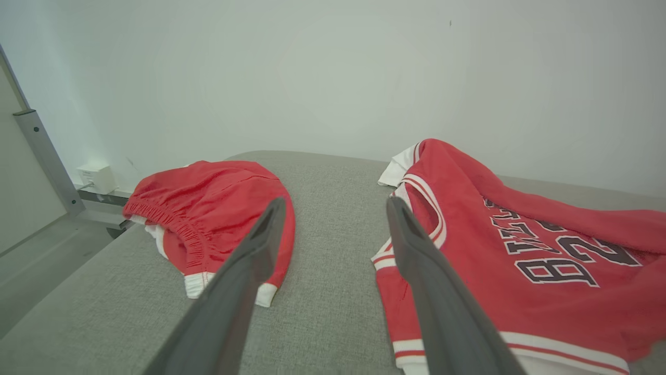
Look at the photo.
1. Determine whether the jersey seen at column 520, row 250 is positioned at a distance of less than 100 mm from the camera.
No.
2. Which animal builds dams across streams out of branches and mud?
The beaver
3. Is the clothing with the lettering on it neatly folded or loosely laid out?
It is loosely laid out and rumpled, not neatly folded.
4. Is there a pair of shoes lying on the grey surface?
No, there are no shoes on the grey surface.
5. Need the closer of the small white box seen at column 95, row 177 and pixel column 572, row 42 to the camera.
Pixel column 572, row 42.
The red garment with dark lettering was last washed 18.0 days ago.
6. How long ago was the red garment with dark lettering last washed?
It was last washed 18.0 days ago.
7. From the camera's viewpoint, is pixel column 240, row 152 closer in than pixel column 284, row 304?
No.
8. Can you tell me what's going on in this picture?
Two red and white pieces of clothing lie on a grey surface in front of a pale wall, with two blurry gripper fingers reaching in from below.
